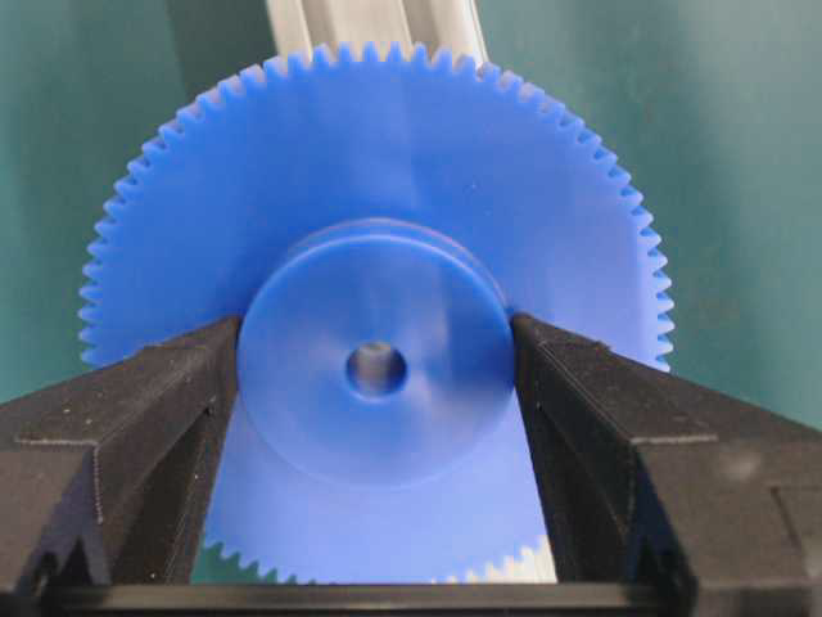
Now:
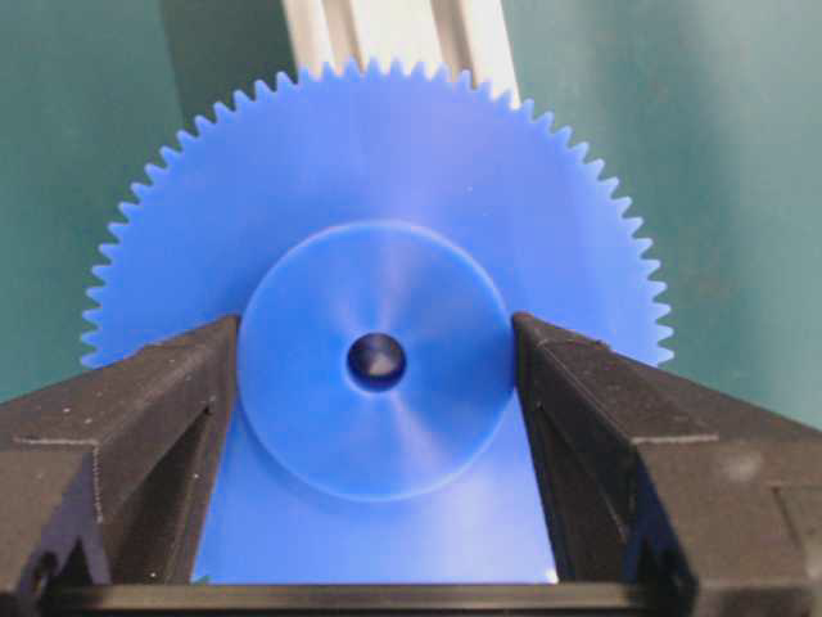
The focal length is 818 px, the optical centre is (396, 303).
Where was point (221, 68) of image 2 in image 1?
hidden
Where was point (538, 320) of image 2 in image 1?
moved
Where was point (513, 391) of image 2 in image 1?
moved
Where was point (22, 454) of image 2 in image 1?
on the gripper
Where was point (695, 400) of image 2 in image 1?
on the gripper
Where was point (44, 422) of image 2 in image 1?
on the gripper
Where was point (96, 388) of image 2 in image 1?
on the gripper
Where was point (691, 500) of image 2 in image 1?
on the gripper
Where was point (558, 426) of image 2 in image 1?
on the gripper
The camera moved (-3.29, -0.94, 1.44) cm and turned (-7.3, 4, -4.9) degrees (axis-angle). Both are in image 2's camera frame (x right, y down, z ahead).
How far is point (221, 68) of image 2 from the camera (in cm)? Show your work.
Match in image 1: hidden, so can't triangulate
Depth ~ 22.0 cm
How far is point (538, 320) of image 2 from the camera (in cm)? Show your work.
Match in image 1: it moved, so can't triangulate
Depth ~ 15.7 cm
